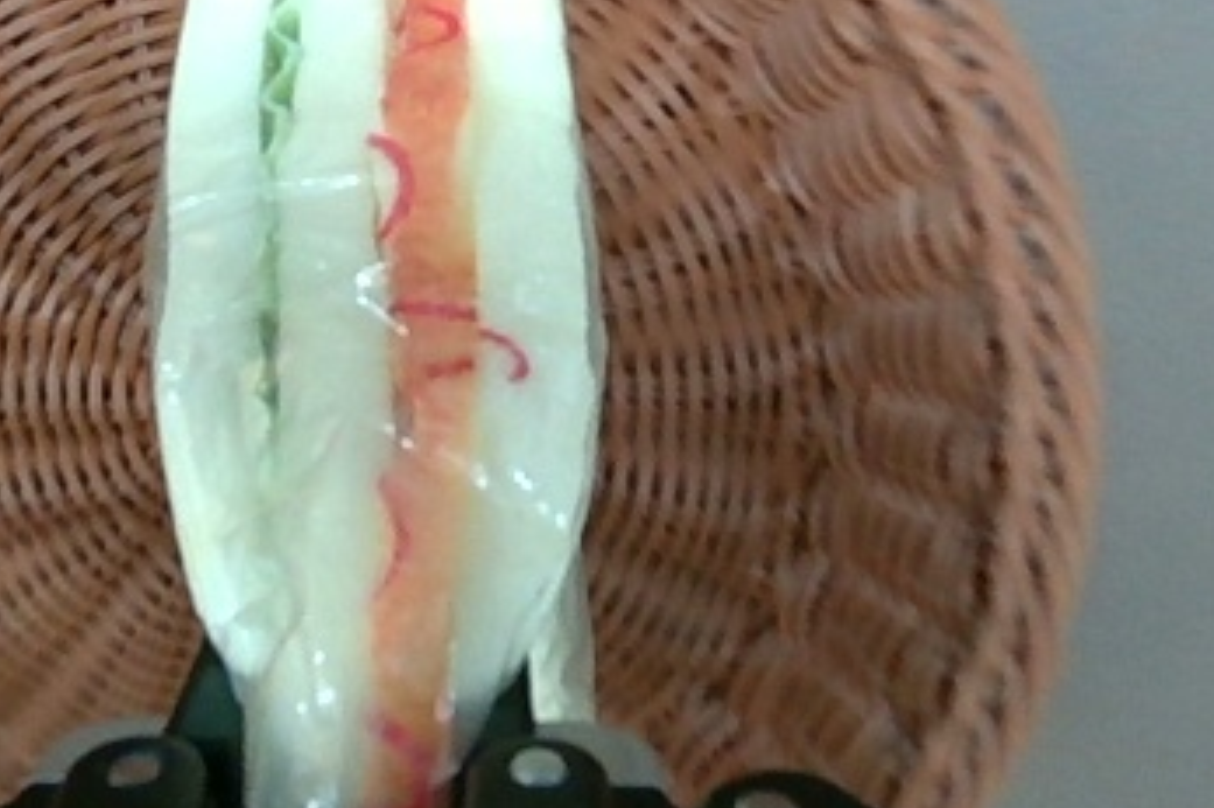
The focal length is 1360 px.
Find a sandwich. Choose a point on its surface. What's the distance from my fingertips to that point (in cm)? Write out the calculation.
Where the fingertips would meet: at (377, 663), depth ≈ 16.3 cm
Sandwich: at (383, 417), depth ≈ 14.5 cm
Ahead = object depth - fingertip depth = 14.5 - 16.3 = -1.8 cm
Right of the fingertips ≈ 0.2 cm
Down from the fingertips ≈ -3.2 cm
Straight-line distance = √(ahead² + right² + down²) = √((-1.8)² + 0.2² + (-3.2)²) = 3.7 cm
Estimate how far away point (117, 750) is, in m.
0.118
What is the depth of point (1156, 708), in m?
0.289
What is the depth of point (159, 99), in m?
0.268
